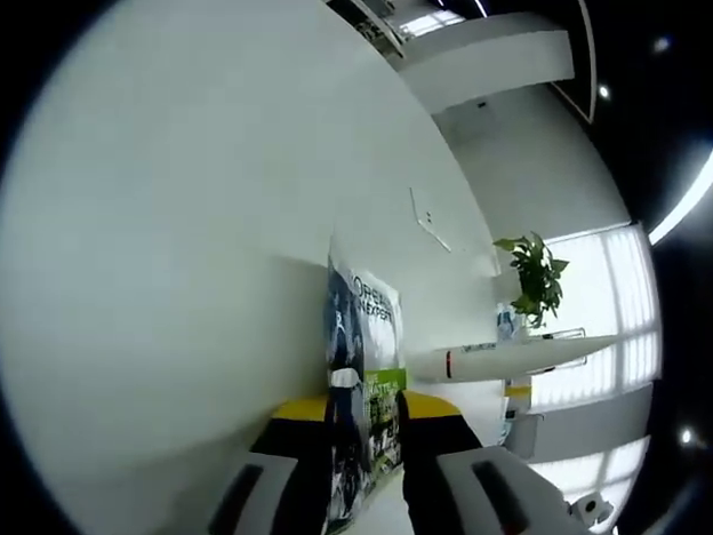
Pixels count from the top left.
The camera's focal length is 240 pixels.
For the flat printed packet at (362, 396) and the white table at (159, 280), how much farther from the camera is the first?
(1) 2.0 inches
(2) 1.0 inches
=> 1
For point (415, 337) and point (367, 408), how much farther from the camera is the first?
(1) 5.3 inches
(2) 3.7 inches
=> 2
For the potted plant at (536, 276) and point (178, 284), how much farther from the camera is the first?
(1) 19.1 inches
(2) 28.2 inches
=> 2
For point (511, 252) and point (262, 246), how much farther from the camera is the first?
(1) 66.1 inches
(2) 32.9 inches
=> 2
For point (467, 365) and point (275, 201), how much farther from the camera is the first?
(1) 3.3 inches
(2) 6.6 inches
(3) 1.7 inches
(4) 13.1 inches
=> 3
